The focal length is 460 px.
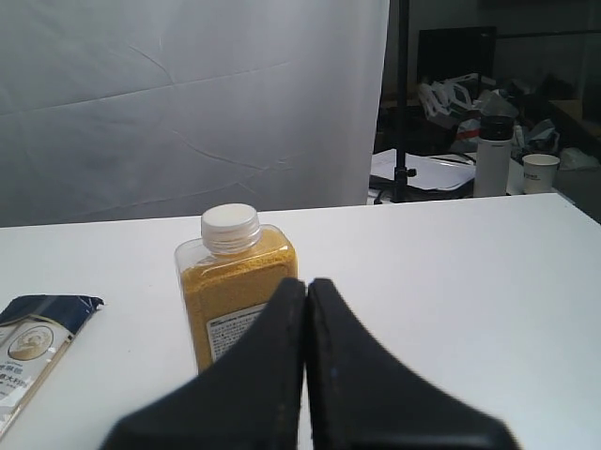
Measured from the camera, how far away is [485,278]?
1.679ft

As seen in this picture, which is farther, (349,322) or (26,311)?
(26,311)

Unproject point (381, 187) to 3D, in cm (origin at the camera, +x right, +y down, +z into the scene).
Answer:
(20.4, -4.5, 114.8)

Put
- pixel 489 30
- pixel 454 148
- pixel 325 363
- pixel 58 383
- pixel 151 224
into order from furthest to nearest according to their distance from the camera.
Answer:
pixel 489 30 → pixel 454 148 → pixel 151 224 → pixel 58 383 → pixel 325 363

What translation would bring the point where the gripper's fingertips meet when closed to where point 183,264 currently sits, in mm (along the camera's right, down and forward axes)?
(-83, 8, 205)

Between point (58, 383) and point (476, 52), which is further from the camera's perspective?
point (476, 52)

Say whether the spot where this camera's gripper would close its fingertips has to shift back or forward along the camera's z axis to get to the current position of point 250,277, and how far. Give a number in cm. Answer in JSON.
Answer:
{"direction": "forward", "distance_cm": 20.5}

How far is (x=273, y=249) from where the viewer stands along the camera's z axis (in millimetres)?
337

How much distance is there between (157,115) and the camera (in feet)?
3.284

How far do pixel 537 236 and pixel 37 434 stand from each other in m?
0.571

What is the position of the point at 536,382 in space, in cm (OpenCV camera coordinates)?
(19.0, 14.2, 37.5)

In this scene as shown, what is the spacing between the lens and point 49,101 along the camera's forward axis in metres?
0.977

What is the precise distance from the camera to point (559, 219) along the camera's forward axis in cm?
63.2

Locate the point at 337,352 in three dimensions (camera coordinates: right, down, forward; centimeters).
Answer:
(0.6, 2.5, 7.9)

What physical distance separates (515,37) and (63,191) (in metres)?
3.783

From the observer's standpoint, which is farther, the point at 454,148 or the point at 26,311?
the point at 454,148

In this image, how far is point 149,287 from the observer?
20.87 inches

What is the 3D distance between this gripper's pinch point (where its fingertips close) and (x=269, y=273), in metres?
0.213

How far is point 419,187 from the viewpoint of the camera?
1098mm

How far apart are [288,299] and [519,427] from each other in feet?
1.045

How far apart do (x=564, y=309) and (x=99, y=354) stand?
0.448 m

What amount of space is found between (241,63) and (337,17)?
0.710 feet

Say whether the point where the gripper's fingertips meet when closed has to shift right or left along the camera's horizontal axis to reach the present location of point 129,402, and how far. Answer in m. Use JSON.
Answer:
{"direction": "left", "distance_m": 0.141}

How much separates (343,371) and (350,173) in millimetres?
1020

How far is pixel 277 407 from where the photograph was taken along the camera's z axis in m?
0.059

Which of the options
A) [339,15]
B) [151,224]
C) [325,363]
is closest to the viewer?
[325,363]

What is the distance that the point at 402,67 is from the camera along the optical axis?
1.048 m
